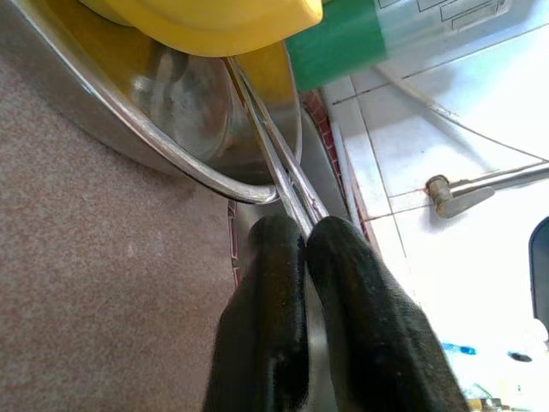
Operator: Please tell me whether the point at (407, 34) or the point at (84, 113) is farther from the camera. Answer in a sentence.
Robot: The point at (407, 34) lies farther out.
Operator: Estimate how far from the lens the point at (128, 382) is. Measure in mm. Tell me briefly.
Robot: Somewhere near 83 mm.
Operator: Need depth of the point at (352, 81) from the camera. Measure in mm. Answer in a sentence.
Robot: The point at (352, 81) sits about 453 mm away.
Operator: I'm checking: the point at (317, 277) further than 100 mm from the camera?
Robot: No.
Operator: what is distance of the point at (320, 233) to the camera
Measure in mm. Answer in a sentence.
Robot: The camera is 91 mm from the point at (320, 233).
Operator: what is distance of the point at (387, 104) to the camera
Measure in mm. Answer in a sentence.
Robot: Its depth is about 458 mm.
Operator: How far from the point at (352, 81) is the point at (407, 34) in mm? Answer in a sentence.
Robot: That's roughly 193 mm.
